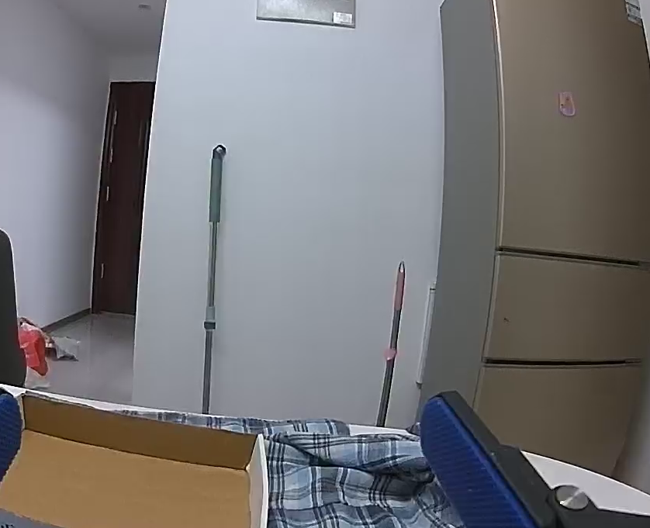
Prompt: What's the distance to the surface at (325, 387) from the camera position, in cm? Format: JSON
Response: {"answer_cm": 151}

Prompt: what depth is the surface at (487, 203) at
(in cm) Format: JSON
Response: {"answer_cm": 110}

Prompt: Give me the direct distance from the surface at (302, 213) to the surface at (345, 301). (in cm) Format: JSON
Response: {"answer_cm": 31}

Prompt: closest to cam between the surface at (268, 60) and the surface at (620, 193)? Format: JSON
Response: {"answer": "surface at (620, 193)"}

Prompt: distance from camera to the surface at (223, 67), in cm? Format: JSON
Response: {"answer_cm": 143}

